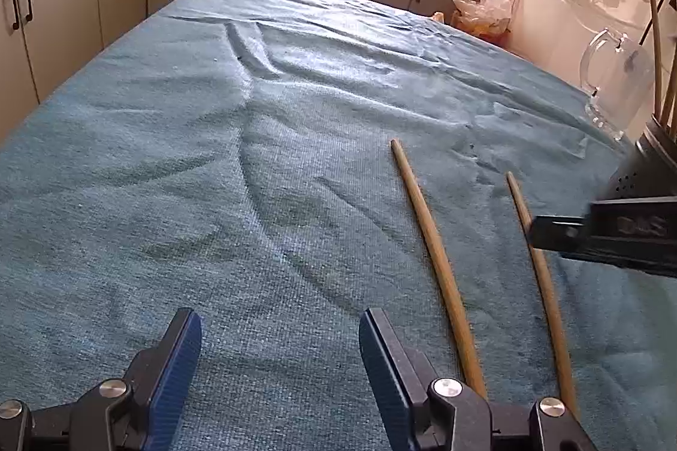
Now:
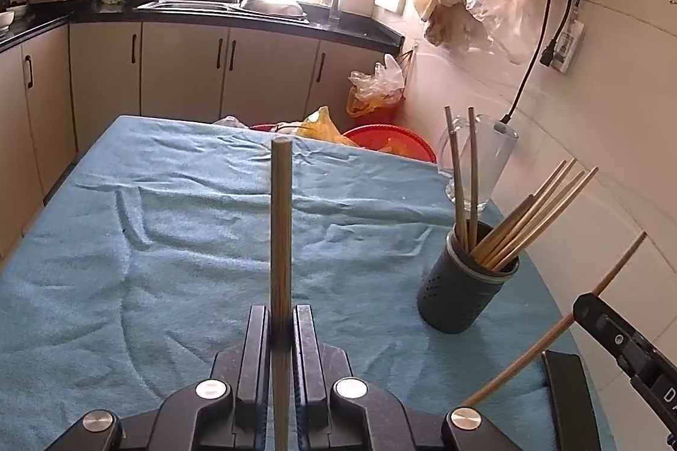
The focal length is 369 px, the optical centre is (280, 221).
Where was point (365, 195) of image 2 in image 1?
[518, 86]
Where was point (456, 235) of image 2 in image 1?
[658, 124]
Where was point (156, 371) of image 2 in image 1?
[303, 238]
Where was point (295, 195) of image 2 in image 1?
[448, 65]
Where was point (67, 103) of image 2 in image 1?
[142, 5]
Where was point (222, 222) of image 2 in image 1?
[372, 69]
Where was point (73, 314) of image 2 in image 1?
[155, 143]
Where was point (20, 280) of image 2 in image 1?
[73, 102]
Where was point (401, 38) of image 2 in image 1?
out of view
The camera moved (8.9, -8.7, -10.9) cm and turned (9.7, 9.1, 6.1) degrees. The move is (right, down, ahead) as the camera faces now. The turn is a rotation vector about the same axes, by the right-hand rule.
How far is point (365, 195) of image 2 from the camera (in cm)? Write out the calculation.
Same point in image 1: (518, 86)
Lens distortion: too large to triangulate
Depth by eye ≈ 54.2 cm
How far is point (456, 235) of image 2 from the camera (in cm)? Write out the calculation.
Same point in image 1: (658, 124)
Lens distortion: too large to triangulate
Depth by eye ≈ 32.9 cm
